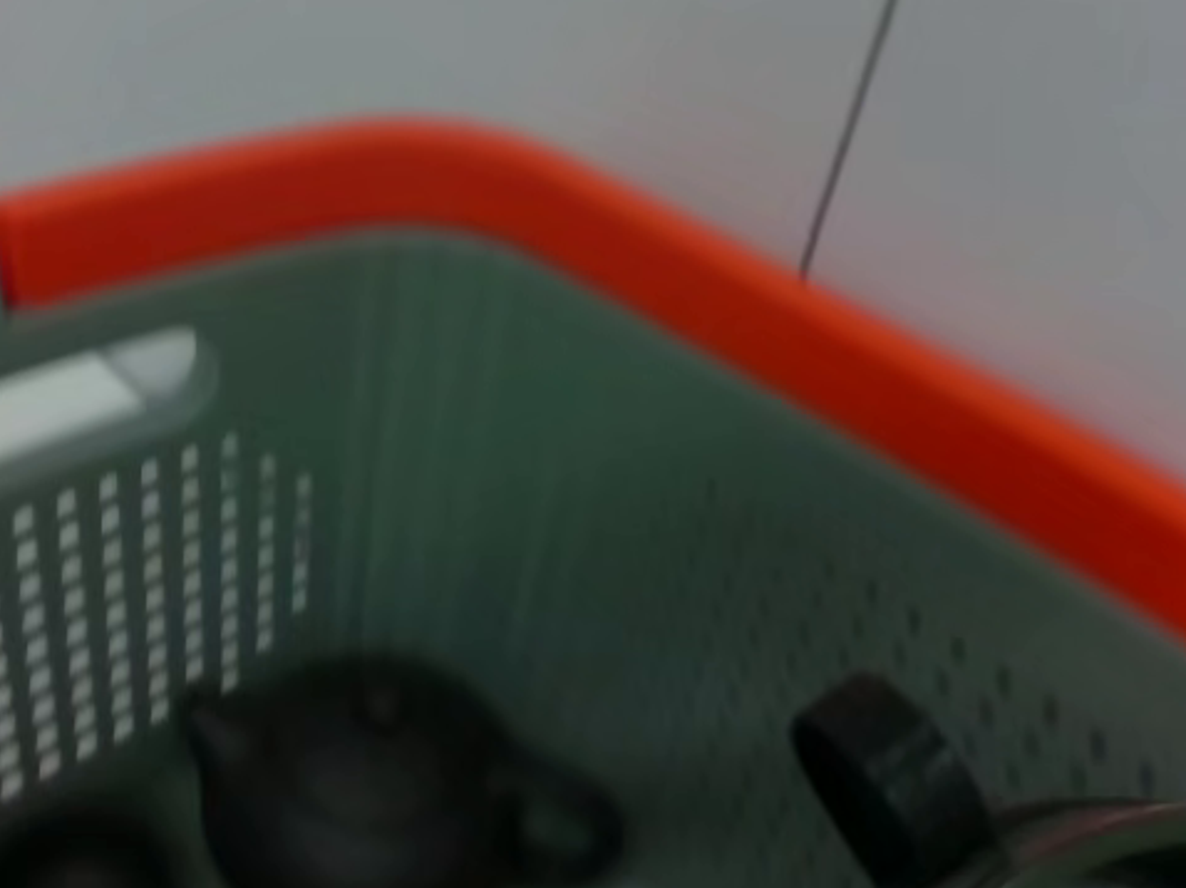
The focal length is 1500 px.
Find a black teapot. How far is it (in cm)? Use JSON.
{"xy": [373, 799], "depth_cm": 36.5}
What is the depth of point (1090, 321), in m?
0.274
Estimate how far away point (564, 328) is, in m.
0.339
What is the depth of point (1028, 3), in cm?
26.4
